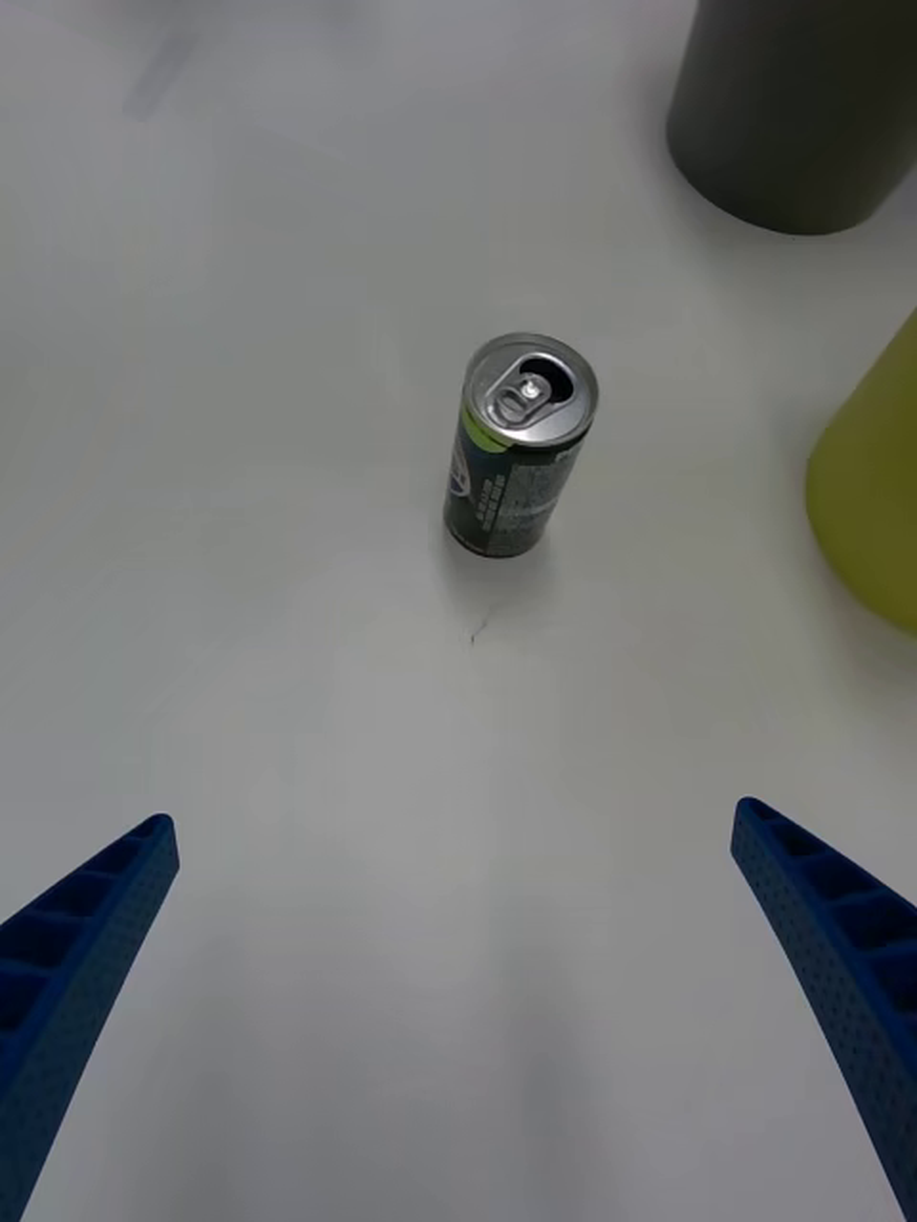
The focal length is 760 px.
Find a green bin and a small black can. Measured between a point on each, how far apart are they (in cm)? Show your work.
Green bin: pixel (877, 487), depth ≈ 33.9 cm
Small black can: pixel (518, 449), depth ≈ 28.2 cm
Offset in the image plane ≈ 16.9 cm
Depth offset = 33.9 − 28.2 = 5.7 cm
Distance = √(offset in the image plane² + depth offset²) = √(16.9² + 5.7²) = 17.8 cm
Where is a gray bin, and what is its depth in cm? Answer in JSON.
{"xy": [805, 105], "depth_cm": 40.1}
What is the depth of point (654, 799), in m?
0.334
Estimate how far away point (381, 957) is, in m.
0.295
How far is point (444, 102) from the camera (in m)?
0.480
